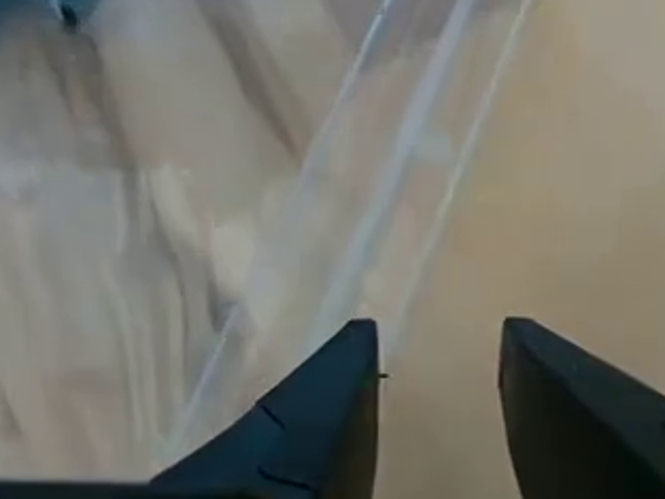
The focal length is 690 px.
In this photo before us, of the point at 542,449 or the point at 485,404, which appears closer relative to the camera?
the point at 542,449

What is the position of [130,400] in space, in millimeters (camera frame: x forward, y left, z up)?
(151, 43, -33)

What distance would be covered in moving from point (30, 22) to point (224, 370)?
0.102 metres

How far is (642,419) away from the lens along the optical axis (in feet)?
0.229

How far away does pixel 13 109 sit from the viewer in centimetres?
16.9

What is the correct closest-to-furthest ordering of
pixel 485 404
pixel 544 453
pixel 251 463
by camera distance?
1. pixel 251 463
2. pixel 544 453
3. pixel 485 404

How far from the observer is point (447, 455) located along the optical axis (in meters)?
0.140

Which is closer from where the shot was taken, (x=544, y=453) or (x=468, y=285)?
(x=544, y=453)

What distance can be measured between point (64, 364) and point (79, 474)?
0.024m

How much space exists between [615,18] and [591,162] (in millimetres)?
34

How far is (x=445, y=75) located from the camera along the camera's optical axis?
15.4 centimetres

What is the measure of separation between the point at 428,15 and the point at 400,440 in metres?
0.095

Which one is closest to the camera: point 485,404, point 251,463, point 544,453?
point 251,463

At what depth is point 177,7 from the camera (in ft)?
0.552

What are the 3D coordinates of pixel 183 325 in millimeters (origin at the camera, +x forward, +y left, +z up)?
(153, 33, -17)

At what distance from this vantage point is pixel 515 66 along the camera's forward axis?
15.2 cm

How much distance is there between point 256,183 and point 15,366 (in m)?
0.067

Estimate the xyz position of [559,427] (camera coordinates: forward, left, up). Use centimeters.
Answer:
(7.8, -2.6, -2.0)

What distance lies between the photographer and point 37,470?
0.150 meters

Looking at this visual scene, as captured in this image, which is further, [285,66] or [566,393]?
[285,66]

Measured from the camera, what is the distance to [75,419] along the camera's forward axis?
151mm

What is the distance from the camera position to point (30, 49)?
173 mm

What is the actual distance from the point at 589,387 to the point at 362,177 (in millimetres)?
85
